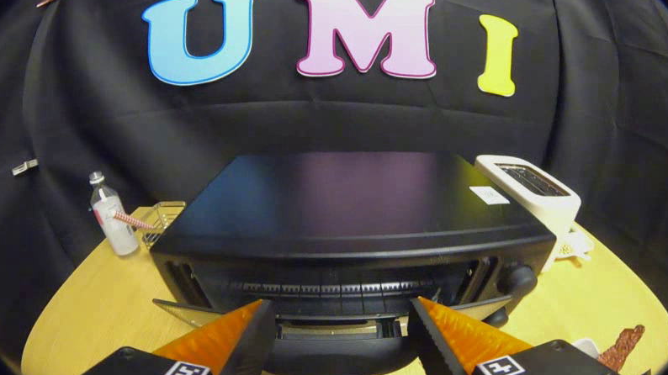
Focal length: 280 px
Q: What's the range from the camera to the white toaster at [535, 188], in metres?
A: approx. 0.340 m
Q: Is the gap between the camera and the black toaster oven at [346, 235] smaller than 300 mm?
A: yes
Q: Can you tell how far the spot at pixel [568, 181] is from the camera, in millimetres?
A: approx. 750 mm
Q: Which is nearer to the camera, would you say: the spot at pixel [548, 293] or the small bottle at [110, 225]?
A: the spot at pixel [548, 293]
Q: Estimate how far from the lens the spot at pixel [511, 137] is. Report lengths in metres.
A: approx. 0.741 m
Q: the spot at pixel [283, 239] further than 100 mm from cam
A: yes
